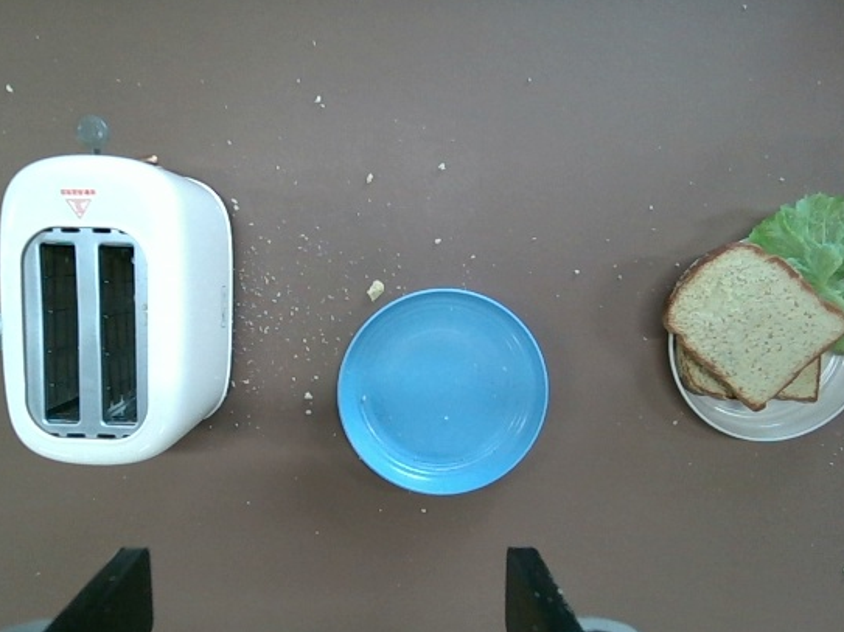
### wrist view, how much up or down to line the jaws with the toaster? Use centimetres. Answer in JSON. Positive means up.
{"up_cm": 3.8}

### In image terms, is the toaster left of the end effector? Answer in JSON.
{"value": true}

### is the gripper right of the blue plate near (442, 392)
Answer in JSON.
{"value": false}

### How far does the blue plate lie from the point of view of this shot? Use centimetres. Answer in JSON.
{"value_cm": 58.6}

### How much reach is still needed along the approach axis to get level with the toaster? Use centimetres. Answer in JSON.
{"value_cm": 27.9}

